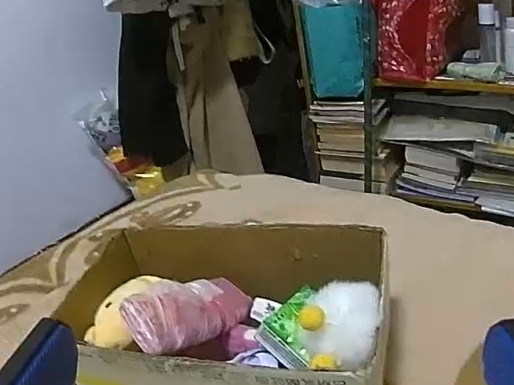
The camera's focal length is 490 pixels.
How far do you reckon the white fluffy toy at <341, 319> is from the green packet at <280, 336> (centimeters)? 5.6
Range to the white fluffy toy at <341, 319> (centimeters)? 28.1
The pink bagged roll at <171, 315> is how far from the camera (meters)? 0.312
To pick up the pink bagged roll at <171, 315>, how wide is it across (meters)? 0.046
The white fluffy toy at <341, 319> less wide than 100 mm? yes
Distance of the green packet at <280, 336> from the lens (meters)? 0.318
